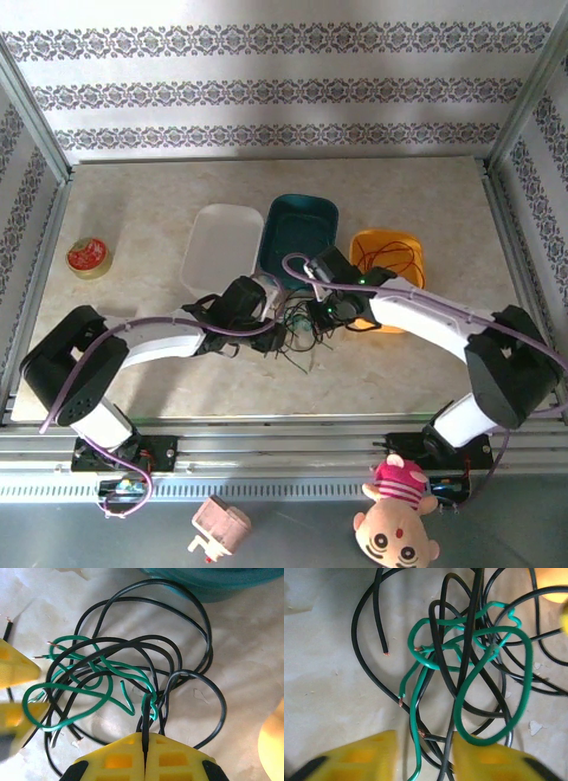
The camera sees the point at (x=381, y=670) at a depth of 4.4 inches.
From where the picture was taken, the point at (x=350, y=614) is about 4.3 inches away.
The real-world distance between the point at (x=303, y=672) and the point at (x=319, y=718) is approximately 1.1 inches.
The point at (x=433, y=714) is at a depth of 4.8 inches.
